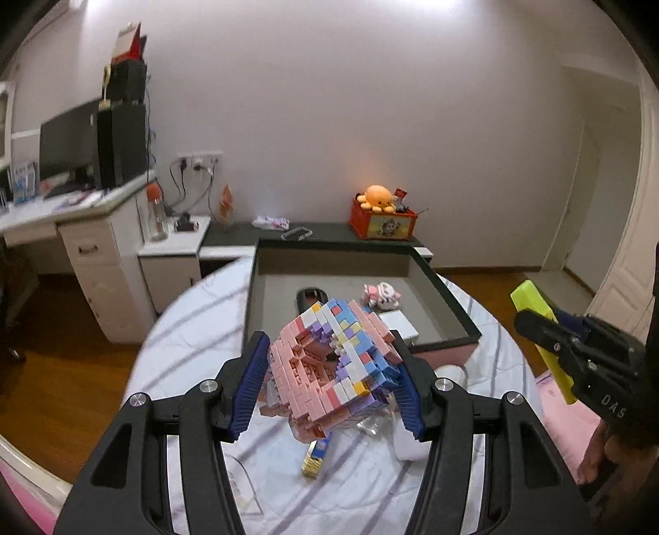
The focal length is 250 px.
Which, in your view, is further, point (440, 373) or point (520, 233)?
point (520, 233)

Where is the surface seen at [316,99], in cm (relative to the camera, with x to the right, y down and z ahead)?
(-3.6, -85.2, 106.0)

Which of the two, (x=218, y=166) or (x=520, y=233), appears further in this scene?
(x=520, y=233)

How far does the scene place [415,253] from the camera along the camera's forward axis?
43.6cm

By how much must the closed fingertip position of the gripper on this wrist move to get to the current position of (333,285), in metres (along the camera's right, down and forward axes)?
(0.017, -0.011, 0.281)

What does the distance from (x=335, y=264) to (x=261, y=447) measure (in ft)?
1.030

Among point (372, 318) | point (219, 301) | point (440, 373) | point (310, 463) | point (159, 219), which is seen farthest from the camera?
point (159, 219)

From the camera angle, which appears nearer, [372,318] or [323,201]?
[372,318]

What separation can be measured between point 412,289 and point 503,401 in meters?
0.382

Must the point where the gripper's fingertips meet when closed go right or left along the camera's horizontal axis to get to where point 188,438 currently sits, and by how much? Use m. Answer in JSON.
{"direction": "left", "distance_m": 0.036}

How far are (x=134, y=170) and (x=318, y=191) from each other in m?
0.971

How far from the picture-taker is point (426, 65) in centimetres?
100.9

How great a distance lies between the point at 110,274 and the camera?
75.4cm

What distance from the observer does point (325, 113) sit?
1.113 m

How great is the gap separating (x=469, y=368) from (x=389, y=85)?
1386 mm

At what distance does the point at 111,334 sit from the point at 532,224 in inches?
135.07

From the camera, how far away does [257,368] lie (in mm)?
96

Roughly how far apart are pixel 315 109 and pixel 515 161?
164.1 cm

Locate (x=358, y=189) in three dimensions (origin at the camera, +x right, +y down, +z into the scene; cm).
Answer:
(20.1, -46.1, 139.4)

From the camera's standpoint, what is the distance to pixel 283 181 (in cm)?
127.4

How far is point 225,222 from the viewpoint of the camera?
120.9 cm

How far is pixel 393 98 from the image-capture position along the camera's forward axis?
111.5 centimetres

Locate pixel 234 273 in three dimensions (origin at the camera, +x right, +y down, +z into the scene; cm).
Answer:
(-14.9, 0.4, 41.0)

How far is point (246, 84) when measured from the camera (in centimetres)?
93.8

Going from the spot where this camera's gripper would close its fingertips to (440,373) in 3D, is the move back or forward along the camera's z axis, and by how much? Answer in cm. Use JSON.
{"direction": "forward", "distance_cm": 8.5}

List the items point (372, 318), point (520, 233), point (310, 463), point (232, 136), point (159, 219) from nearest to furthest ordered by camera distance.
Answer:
point (372, 318) < point (310, 463) < point (159, 219) < point (232, 136) < point (520, 233)

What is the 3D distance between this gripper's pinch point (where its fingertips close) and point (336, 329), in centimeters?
3.2
